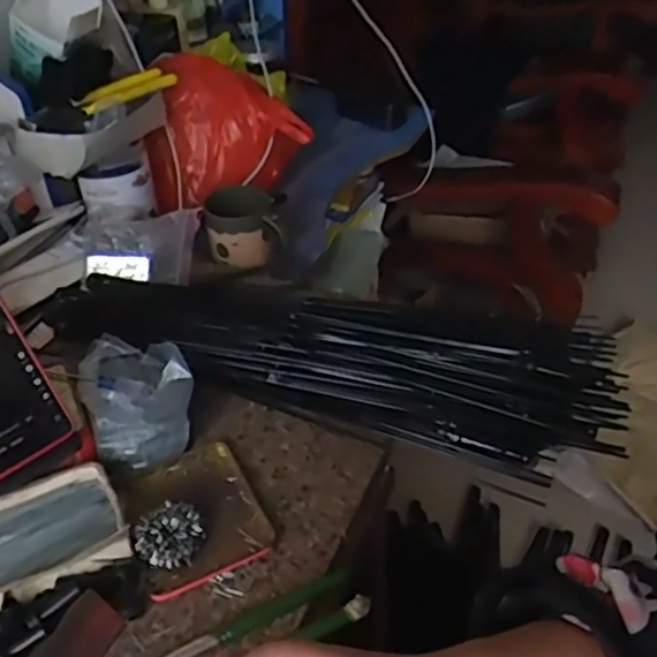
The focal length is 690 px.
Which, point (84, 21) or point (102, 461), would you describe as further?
point (84, 21)

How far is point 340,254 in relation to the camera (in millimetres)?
1253

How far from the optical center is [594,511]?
136.5 cm

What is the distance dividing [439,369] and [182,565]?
269mm

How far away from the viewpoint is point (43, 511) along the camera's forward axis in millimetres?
544

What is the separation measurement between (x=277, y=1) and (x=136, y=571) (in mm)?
1173

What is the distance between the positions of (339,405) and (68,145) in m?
0.44

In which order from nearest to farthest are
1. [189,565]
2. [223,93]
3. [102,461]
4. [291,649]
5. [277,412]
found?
[291,649], [189,565], [102,461], [277,412], [223,93]

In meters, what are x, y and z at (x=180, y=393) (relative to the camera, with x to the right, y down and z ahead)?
(-0.128, 0.056, 0.600)

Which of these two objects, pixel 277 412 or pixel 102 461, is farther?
pixel 277 412

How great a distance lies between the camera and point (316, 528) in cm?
54.4

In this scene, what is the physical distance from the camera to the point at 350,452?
1.982 ft

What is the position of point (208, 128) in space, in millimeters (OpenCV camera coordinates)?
(-164, -272, 943)

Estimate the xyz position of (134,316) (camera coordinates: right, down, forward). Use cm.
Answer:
(-19.1, -1.2, 68.2)

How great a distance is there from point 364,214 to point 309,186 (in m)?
0.27

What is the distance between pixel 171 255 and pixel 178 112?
24.4 cm

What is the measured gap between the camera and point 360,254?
1258mm

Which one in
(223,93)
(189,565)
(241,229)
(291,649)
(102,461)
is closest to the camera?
(291,649)

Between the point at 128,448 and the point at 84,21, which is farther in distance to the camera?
the point at 84,21

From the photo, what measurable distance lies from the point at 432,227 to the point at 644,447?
0.70m

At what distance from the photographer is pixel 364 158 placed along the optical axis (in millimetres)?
1383

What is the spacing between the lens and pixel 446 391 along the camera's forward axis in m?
0.60

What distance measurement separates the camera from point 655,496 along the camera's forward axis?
4.578 feet
